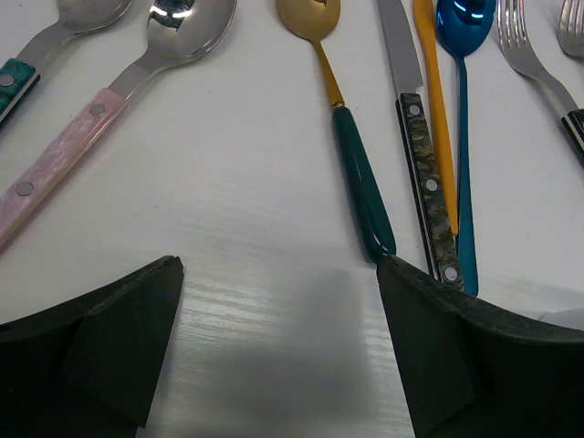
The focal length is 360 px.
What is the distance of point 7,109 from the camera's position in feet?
0.52

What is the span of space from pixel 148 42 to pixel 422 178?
0.16m

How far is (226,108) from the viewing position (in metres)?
0.19

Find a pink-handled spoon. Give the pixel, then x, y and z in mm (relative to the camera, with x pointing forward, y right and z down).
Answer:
[91, 137], at (162, -93, -40)

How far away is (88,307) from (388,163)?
0.15 meters

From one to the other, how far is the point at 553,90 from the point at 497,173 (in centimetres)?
7.6

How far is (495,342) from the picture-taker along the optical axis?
6.6cm

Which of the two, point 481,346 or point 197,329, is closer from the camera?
point 481,346

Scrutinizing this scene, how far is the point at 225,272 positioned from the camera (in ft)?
0.52

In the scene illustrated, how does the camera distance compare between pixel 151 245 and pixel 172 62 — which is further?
pixel 172 62

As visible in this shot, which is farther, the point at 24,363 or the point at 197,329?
the point at 197,329

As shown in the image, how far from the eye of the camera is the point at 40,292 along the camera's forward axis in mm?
143

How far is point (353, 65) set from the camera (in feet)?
0.70

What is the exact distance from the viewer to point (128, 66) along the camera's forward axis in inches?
7.30

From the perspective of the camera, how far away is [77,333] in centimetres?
7.9

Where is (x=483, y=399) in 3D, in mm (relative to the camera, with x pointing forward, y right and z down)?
(71, 38, 35)

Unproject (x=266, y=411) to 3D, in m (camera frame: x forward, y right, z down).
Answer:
(0.143, -0.011, 0.075)

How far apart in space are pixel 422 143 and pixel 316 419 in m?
0.14
